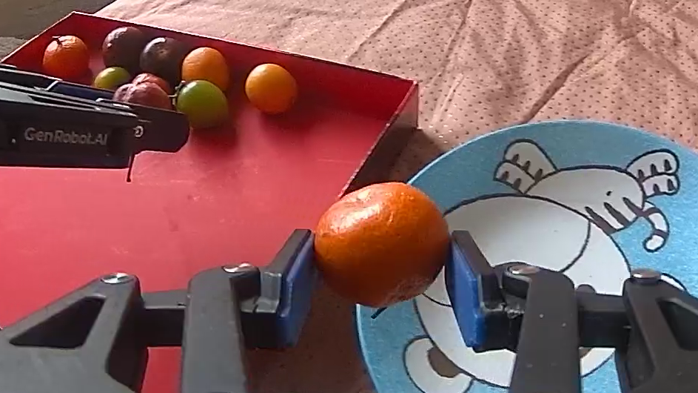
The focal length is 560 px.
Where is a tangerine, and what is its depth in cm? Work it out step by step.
Location: (380, 243)
Edges: (362, 188), (401, 300)
Size in the image = sqrt((401 - 362)**2 + (300 - 188)**2) = 119 px
Real size ~ 2.9 cm
Depth = focal length * real size / size in the image = 560 * 2.9 / 119 = 13.6 cm
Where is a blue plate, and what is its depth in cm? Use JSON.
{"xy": [586, 199], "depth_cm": 27.8}
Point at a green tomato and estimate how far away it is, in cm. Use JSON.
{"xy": [199, 99], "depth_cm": 33.3}
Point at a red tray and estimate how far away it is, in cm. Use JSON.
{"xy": [22, 236], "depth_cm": 28.0}
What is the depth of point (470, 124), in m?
0.326
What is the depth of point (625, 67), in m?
0.352
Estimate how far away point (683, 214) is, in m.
0.254
